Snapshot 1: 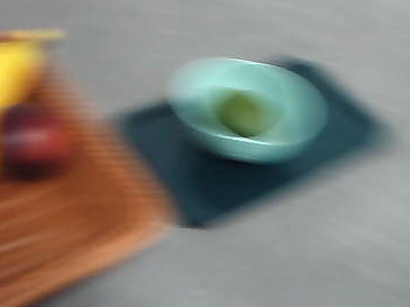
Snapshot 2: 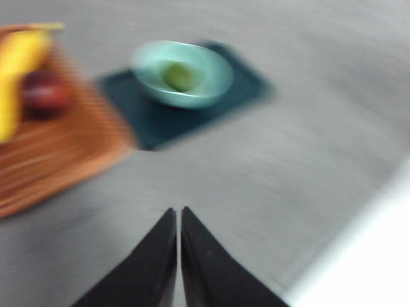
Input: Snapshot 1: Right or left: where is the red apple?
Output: Left
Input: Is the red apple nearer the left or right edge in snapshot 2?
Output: Left
